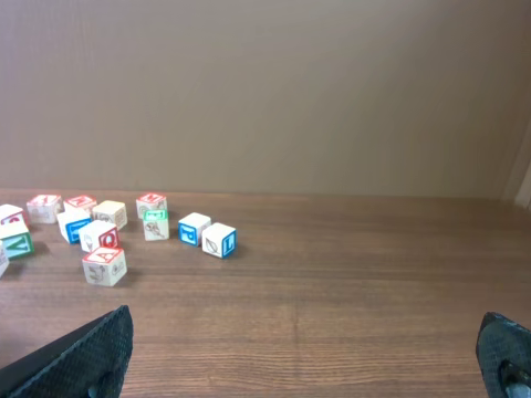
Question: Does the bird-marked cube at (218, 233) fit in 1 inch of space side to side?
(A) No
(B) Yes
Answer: A

